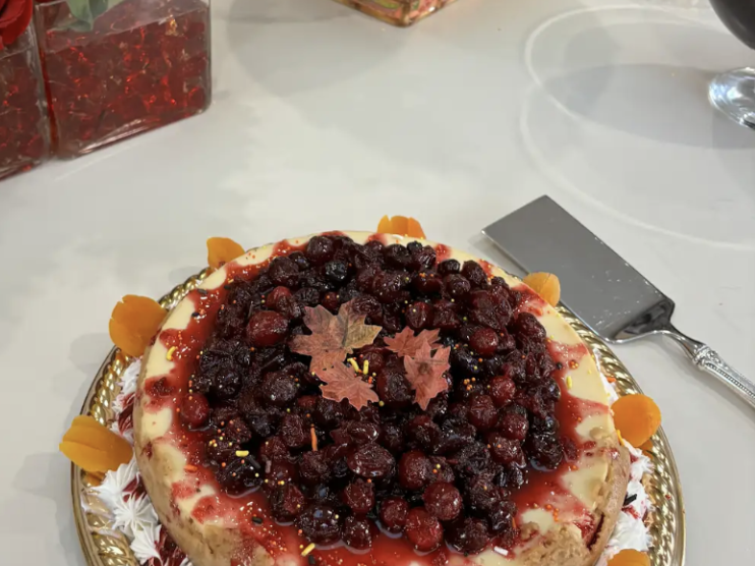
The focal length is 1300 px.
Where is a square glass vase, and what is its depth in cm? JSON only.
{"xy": [121, 60], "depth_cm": 93.4}
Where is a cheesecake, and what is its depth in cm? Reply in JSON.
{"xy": [380, 441], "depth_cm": 68.2}
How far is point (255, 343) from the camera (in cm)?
72.5
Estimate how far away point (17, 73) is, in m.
0.888
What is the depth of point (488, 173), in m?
0.968
